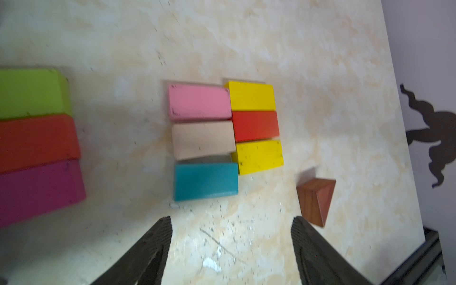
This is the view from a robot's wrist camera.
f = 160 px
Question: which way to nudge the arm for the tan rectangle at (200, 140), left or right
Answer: left

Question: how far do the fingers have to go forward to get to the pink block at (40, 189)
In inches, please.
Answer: around 0.5 inches

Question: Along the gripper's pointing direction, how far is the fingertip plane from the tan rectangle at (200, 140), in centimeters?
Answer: around 6.9 centimeters

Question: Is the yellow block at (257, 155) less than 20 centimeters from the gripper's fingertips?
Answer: yes

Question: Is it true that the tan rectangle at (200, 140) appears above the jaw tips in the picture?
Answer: yes

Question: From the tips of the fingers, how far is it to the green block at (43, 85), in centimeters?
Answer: around 14.9 centimeters

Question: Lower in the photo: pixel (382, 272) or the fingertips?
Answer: pixel (382, 272)

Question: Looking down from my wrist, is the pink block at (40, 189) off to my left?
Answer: yes

